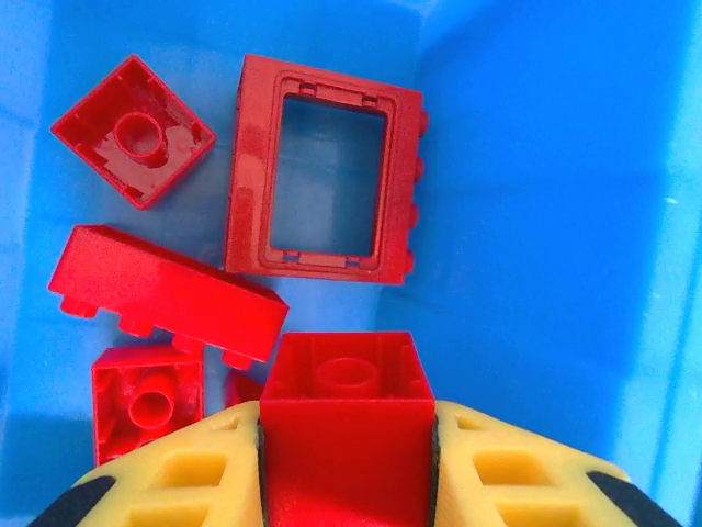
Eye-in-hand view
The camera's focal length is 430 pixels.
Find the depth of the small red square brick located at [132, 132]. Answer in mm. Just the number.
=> 127
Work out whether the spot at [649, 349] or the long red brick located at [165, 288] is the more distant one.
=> long red brick located at [165, 288]
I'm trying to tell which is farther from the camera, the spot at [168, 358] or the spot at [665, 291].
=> spot at [168, 358]
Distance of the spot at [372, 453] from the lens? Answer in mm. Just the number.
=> 72
